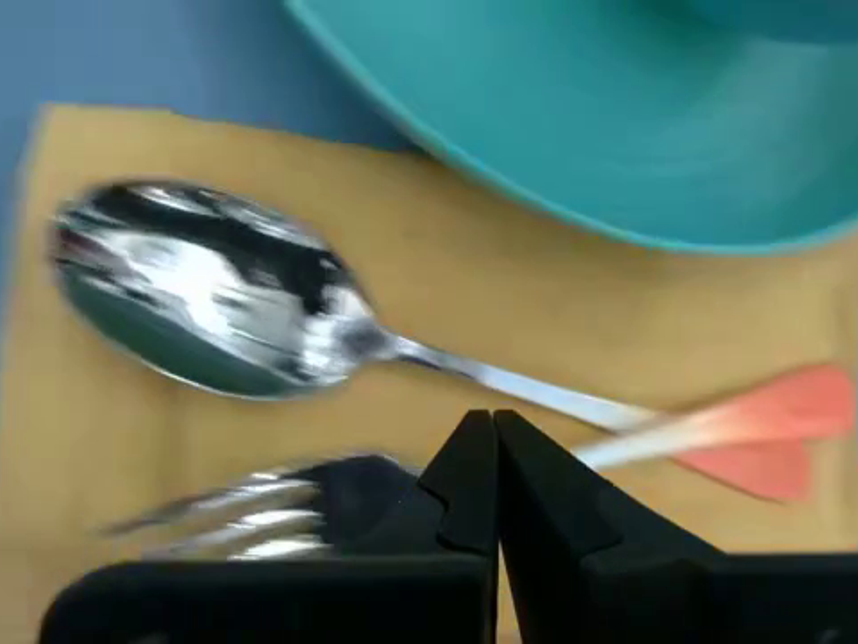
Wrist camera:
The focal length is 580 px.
Gripper aimed at the spoon at pixel column 202, row 279, within 5 centimetres? -> nope
To grab the yellow napkin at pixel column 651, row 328, do I steer left or right? -> It's right for the yellow napkin.
How far forward must the end effector still travel before its fingertips draw level with the yellow napkin? (in centimetres) -> Looks like 5.3 centimetres.
What's the range from the camera to the spoon at pixel column 202, row 279? (in centimetres) -> It's 11.6 centimetres away.
